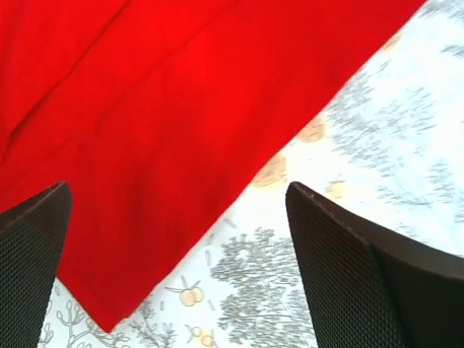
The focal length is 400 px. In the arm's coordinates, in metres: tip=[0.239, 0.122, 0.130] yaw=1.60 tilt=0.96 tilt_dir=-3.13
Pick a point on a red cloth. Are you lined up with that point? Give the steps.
Red cloth: at (150, 95)
Where the gripper would land, going straight down: (175, 185)
Gap right in the image ≈ -0.016 m
Gap up in the image ≈ 0.058 m
Image right, in the arm's axes = (cos(yaw), sin(yaw)) = (cos(1.60), sin(1.60)) = (-0.029, 1.000)
Image up, in the arm's axes = (-sin(yaw), cos(yaw)) = (-1.000, -0.029)
Move = gap right · image right + gap up · image up = -0.016 · (-0.029, 1.000) + 0.058 · (-1.000, -0.029) = (-0.058, -0.018) m
New position = tip + move = (0.239, 0.122) + (-0.058, -0.018) = (0.181, 0.104) m
Distance to move = √((-0.058)² + (-0.018)²) = 0.061 m
Lined up (within 0.02 m)? 0.061 ≥ 0.02, so no
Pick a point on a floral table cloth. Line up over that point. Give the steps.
Floral table cloth: at (405, 148)
Where the gripper would land, going straight down: (175, 185)
Gap right in the image ≈ 0.153 m
Gap up in the image ≈ 0.024 m
Image right, in the arm's axes = (cos(yaw), sin(yaw)) = (cos(1.60), sin(1.60)) = (-0.029, 1.000)
Image up, in the arm's axes = (-sin(yaw), cos(yaw)) = (-1.000, -0.029)
Move = gap right · image right + gap up · image up = 0.153 · (-0.029, 1.000) + 0.024 · (-1.000, -0.029) = (-0.028, 0.152) m
New position = tip + move = (0.239, 0.122) + (-0.028, 0.152) = (0.211, 0.274) m
Distance to move = √((-0.028)² + 0.152²) = 0.155 m
Lined up to begin with (within 0.02 m)? 0.155 ≥ 0.02, so no
